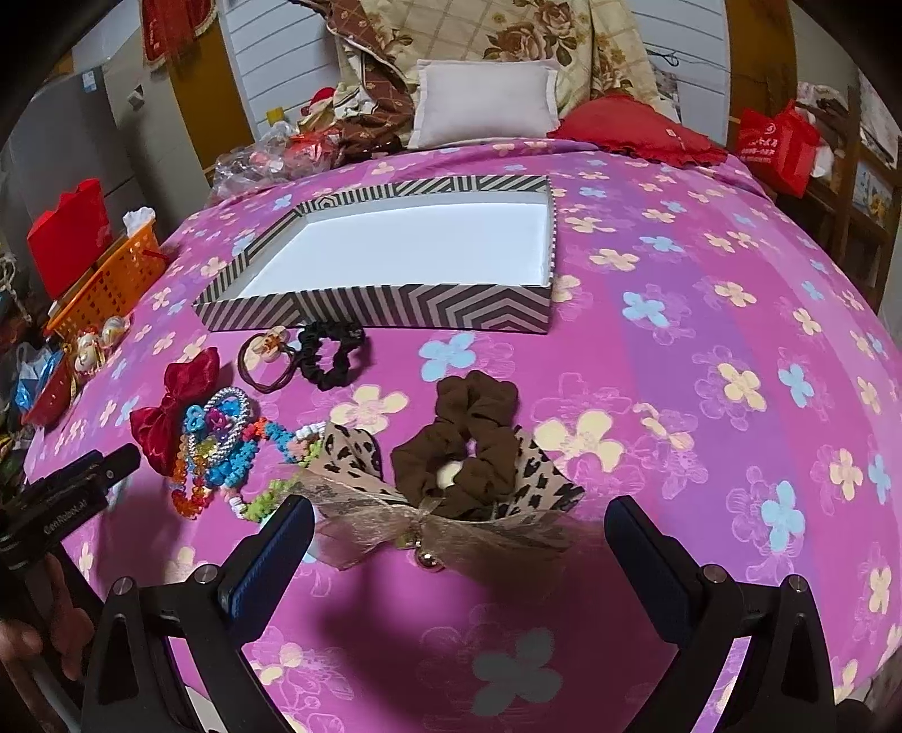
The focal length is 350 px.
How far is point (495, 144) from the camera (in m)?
0.47
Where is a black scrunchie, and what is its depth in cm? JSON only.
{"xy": [349, 334], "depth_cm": 20.4}
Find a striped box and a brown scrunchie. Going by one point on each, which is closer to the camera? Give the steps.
Striped box: pixel (415, 306), depth ≈ 21.6 cm
Brown scrunchie: pixel (477, 405), depth ≈ 16.4 cm
Depths: 16.4 < 21.6
Closer: brown scrunchie
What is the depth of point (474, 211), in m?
0.34
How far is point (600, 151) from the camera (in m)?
0.51
